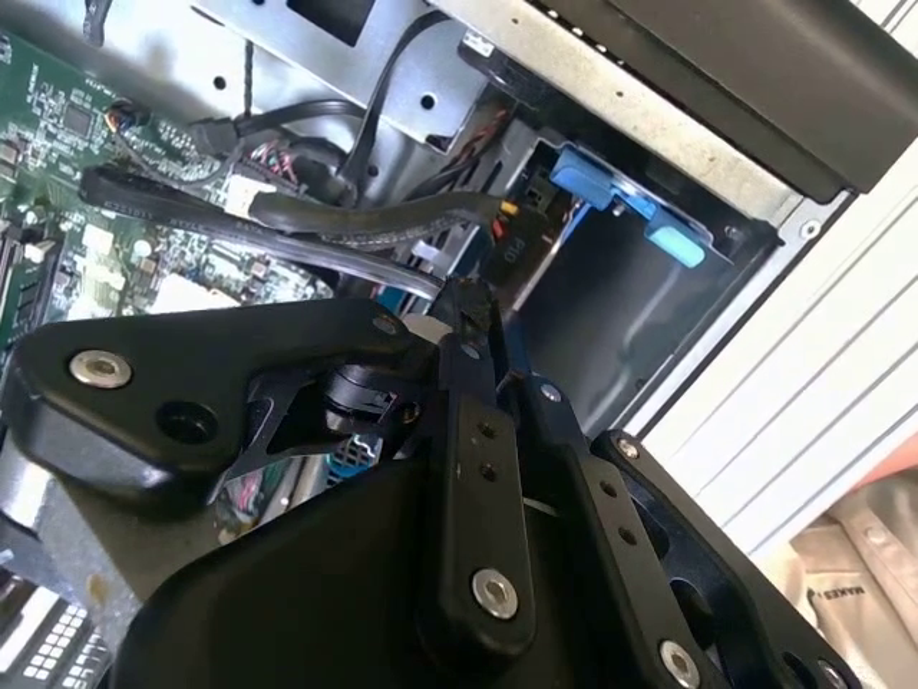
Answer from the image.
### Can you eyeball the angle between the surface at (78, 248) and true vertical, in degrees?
About 87°.

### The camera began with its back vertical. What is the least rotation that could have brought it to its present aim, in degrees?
About 61°.

